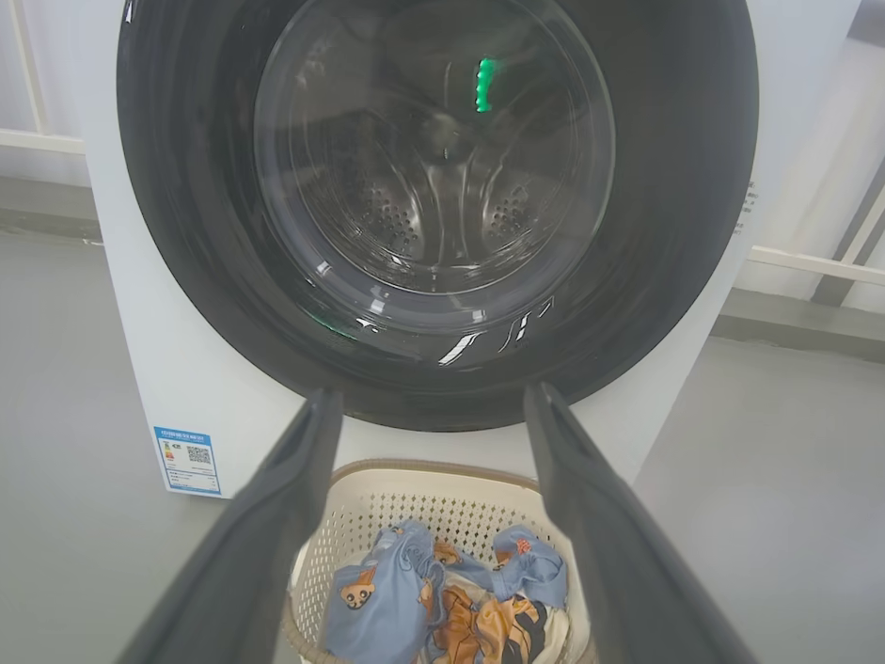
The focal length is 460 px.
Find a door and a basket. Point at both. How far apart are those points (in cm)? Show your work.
Door: pixel (672, 223), depth ≈ 36.9 cm
Basket: pixel (410, 495), depth ≈ 57.1 cm
Difference across the image ≈ 36.3 cm
Depth difference = 57.1 − 36.9 = 20.2 cm
Total distance = √(difference across the image² + depth difference²) = √(36.3² + 20.2²) = 41.5 cm
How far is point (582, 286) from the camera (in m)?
0.420
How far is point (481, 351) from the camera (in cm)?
45.2
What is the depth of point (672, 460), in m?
0.855
